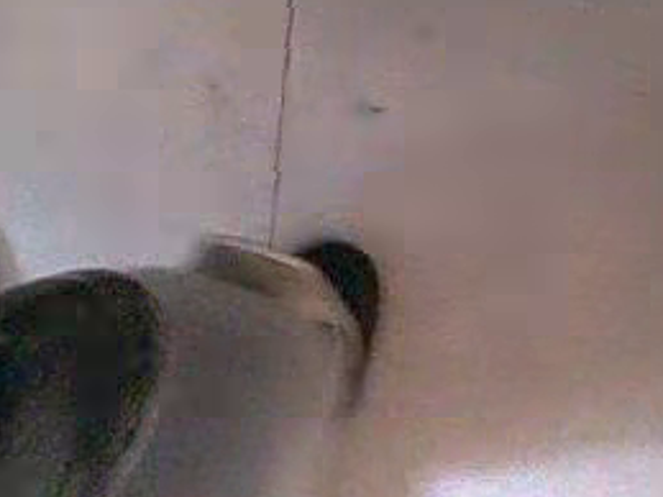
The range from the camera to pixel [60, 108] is 0.671 metres.
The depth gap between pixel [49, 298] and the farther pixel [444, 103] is 0.555 metres.
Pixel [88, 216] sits 0.671 metres from the camera.
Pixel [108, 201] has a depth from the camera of 0.671 metres.
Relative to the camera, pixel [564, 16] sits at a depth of 0.637 metres.
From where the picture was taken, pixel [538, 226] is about 0.646 metres away.
